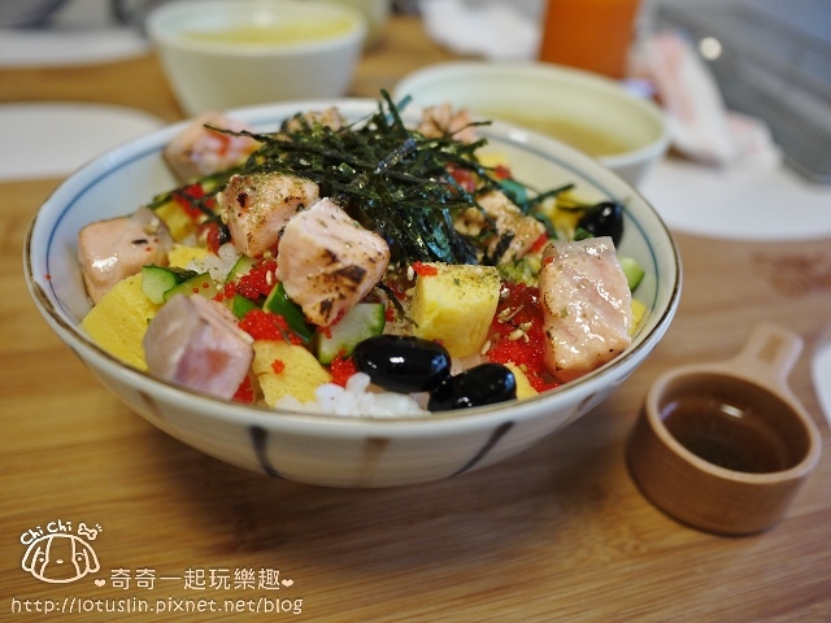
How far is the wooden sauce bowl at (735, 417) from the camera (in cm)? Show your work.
Opposite edges: (762, 324), (762, 531)
Physical span ~ 7.2 cm
Span in pixels = 531 - 324 = 207 px
Focal length ~ 670 px
Distance from the camera = focal length * physical span / span in pixels = 670 * 7.2 / 207 = 23.3 cm
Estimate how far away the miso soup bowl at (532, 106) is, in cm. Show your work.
Opposite edges: (420, 69), (664, 154)
Physical span ~ 12.7 cm
Span in pixels = sqrt((664 - 420)**2 + (154 - 69)**2) = 258 px
Distance from the camera = focal length * physical span / span in pixels = 670 * 12.7 / 258 = 33.0 cm
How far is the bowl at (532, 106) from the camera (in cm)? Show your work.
Opposite edges: (420, 69), (664, 154)
Physical span ~ 12.7 cm
Span in pixels = sqrt((664 - 420)**2 + (154 - 69)**2) = 258 px
Distance from the camera = focal length * physical span / span in pixels = 670 * 12.7 / 258 = 33.0 cm
